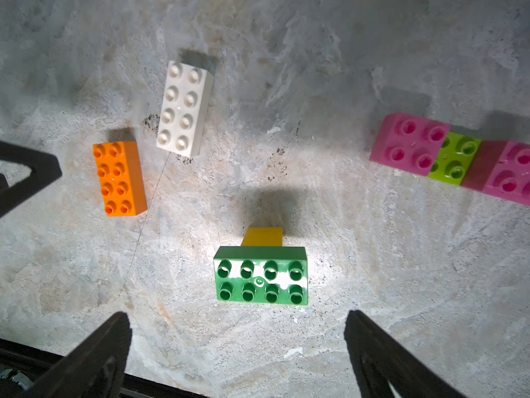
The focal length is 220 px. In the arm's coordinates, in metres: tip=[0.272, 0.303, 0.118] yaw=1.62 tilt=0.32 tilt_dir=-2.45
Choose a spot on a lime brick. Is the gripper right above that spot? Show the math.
Lime brick: at (459, 148)
Going straight down, the gripper lands at: (252, 260)
Offset right in the image ≈ 0.136 m
Offset up in the image ≈ 0.068 m
Image right, in the arm's axes = (cos(yaw), sin(yaw)) = (cos(1.62), sin(1.62)) = (-0.049, 0.999)
Image up, in the arm's axes = (-sin(yaw), cos(yaw)) = (-0.999, -0.049)
Move = offset right × image right + offset up × image up = 0.136 × (-0.049, 0.999) + 0.068 × (-0.999, -0.049) = (-0.075, 0.133) m
Goal = tip + move = (0.272, 0.303) + (-0.075, 0.133) = (0.197, 0.436) m
Length of the move = √((-0.075)² + 0.133²) = 0.153 m
Lined up (within 0.02 m)? 0.153 ≥ 0.02, so no
